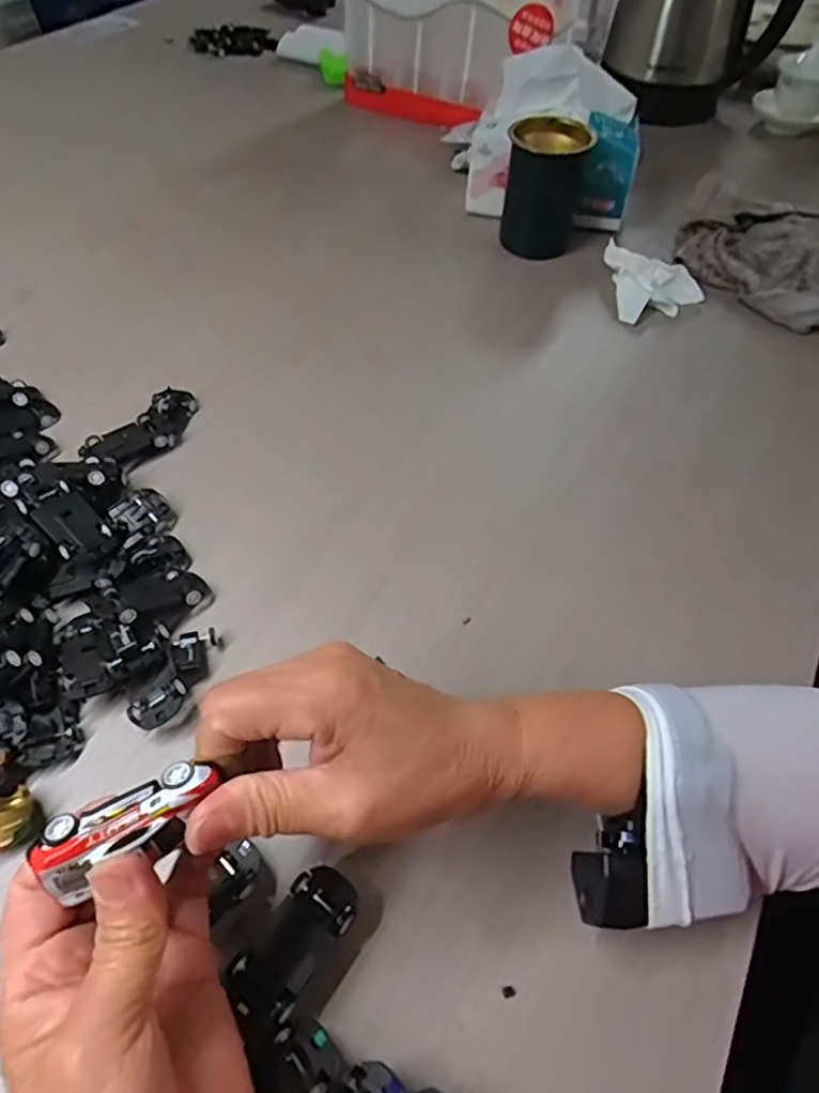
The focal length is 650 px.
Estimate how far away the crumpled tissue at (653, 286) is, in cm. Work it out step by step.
Edge pixels: (614, 295), (704, 295)
Real size ≈ 8.2 cm
Apparent size = 704 − 614 = 90 px
Distance from the camera = focal length × real size ÷ apparent size = 650 × 8.2 ÷ 90 = 59.2 cm
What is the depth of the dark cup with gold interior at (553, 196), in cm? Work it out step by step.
Edge pixels: (554, 116), (540, 260)
Real size ≈ 13.9 cm
Apparent size = √((554 − 540)² + (260 − 116)²) = 145 px
Distance from the camera = focal length × real size ÷ apparent size = 650 × 13.9 ÷ 145 = 62.3 cm
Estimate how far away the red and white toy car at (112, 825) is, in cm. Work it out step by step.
Edge pixels: (36, 878), (222, 774)
Real size ≈ 7.4 cm
Apparent size = √((222 − 36)² + (878 − 774)²) = 213 px
Distance from the camera = focal length × real size ÷ apparent size = 650 × 7.4 ÷ 213 = 22.6 cm
